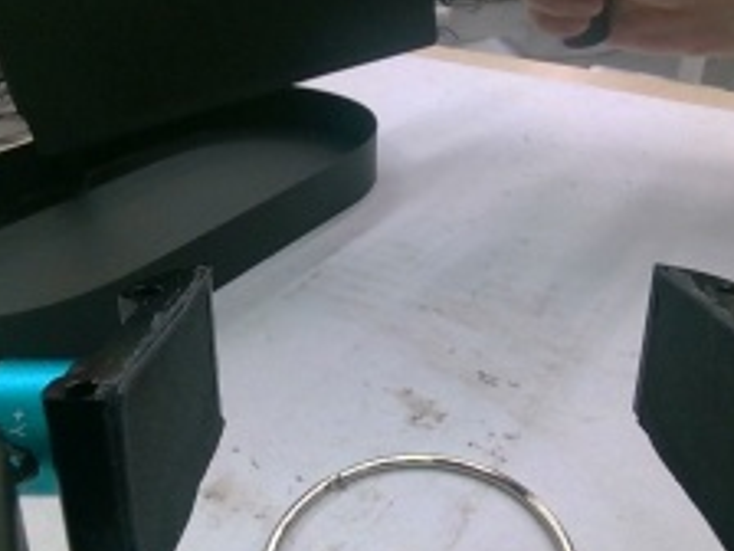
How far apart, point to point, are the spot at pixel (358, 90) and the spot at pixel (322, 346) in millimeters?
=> around 341 mm
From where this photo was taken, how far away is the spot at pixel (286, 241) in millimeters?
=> around 350 mm
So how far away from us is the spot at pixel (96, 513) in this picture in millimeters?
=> around 74 mm
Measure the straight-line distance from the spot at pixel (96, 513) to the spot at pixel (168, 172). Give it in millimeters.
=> around 381 mm
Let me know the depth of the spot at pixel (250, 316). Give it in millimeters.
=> around 302 mm
